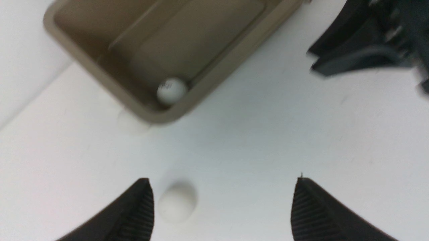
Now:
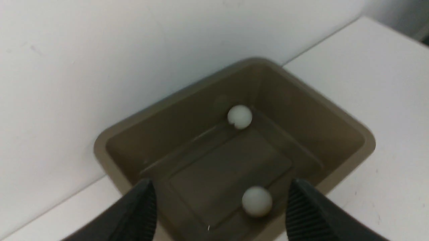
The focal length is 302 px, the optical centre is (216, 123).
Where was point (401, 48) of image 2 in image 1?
out of view
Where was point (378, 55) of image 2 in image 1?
out of view
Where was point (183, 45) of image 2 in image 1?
out of view
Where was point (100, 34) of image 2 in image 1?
out of view
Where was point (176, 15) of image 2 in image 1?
out of view
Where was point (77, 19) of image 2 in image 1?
out of view
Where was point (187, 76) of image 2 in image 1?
out of view
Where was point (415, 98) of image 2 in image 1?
out of view
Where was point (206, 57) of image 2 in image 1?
out of view
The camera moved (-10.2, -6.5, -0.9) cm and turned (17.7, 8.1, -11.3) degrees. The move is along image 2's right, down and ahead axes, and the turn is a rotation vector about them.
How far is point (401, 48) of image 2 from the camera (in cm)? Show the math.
Same point in image 1: out of view, so can't triangulate
Depth by eye ≈ 66.9 cm
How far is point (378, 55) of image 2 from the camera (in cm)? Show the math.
Same point in image 1: out of view, so can't triangulate
Depth by eye ≈ 64.8 cm
